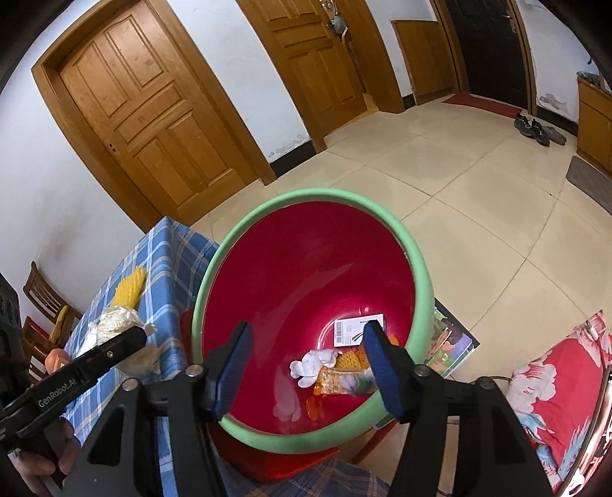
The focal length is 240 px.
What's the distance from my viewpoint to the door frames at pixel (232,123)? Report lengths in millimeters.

1208 millimeters.

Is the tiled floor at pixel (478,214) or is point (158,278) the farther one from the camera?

The tiled floor at pixel (478,214).

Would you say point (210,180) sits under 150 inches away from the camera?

Yes.

